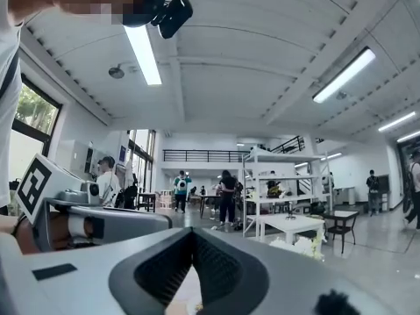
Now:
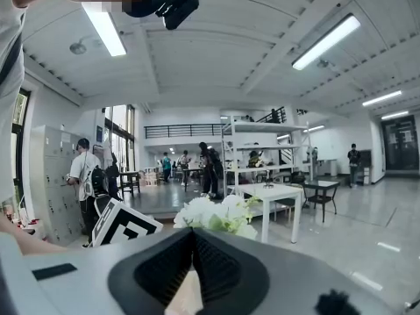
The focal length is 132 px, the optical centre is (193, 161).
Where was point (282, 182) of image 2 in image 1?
[302, 213]
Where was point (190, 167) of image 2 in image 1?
[207, 193]
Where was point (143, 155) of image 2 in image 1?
[159, 177]
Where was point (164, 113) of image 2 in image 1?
[183, 138]
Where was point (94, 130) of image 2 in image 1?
[118, 149]
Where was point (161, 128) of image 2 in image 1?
[180, 152]
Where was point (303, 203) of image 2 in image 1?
[323, 234]
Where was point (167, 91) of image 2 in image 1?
[192, 119]
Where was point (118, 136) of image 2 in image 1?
[139, 157]
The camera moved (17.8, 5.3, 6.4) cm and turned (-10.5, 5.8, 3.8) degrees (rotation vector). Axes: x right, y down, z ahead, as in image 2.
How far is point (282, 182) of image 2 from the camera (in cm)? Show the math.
In image 1: (302, 213)
Lens distortion: too large to triangulate
Estimated depth ≈ 255.0 cm
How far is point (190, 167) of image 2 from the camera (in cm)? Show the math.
In image 1: (207, 193)
Lens distortion: small
With the camera's turn undone = (207, 193) rotated by (10.5, -5.8, -3.8) degrees = (195, 168)
Shift in x = 195 - 190 = 5 px, too small to triangulate
Estimated depth ≈ 440.6 cm
